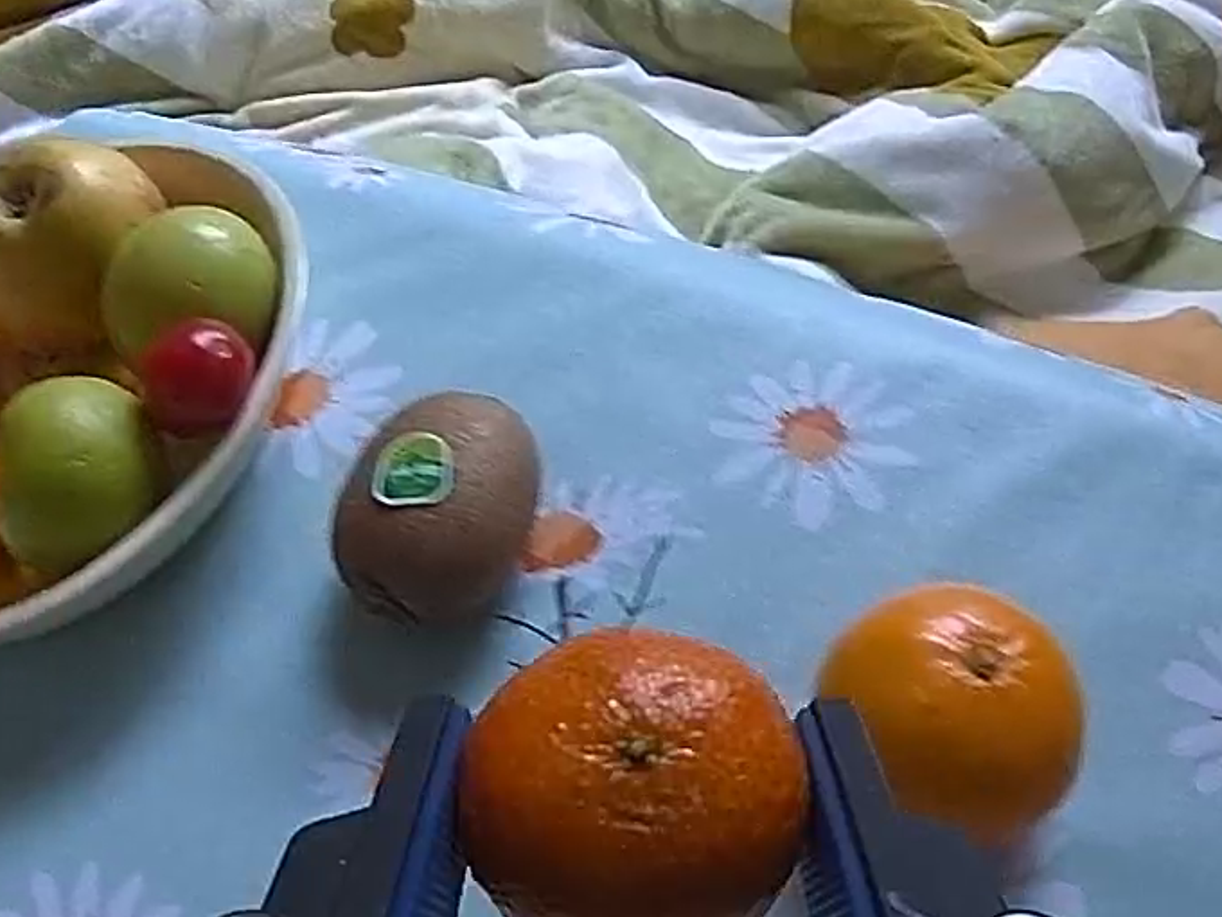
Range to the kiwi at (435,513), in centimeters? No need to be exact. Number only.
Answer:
25
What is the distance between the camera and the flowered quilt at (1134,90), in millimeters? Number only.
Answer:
578
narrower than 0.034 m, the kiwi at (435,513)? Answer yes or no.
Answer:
No
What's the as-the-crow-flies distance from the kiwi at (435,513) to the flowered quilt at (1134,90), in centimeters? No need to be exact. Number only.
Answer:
53
